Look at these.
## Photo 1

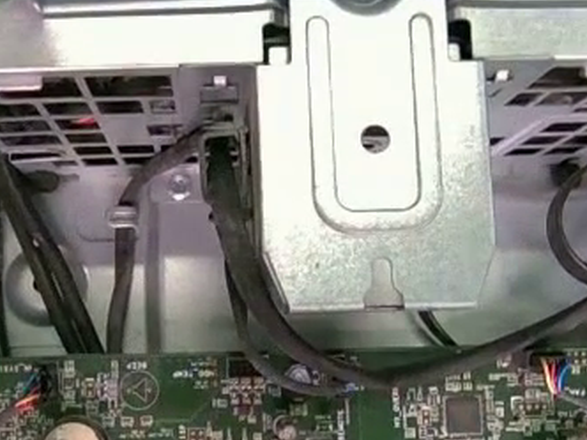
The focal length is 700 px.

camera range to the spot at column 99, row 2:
15.0 centimetres
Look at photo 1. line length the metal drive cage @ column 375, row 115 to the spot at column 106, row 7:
6.1 centimetres
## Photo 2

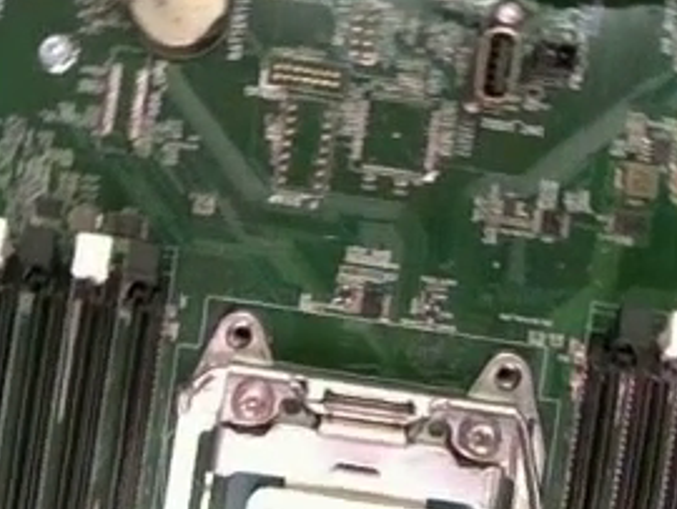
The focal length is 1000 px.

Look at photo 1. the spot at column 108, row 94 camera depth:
16.6 centimetres
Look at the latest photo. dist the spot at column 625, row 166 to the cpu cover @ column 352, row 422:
7.7 centimetres
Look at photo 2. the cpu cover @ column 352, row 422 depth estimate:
20.1 centimetres
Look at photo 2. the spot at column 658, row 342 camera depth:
19.8 centimetres
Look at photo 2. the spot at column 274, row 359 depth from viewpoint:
20.6 centimetres
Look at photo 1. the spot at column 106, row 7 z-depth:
15.0 centimetres
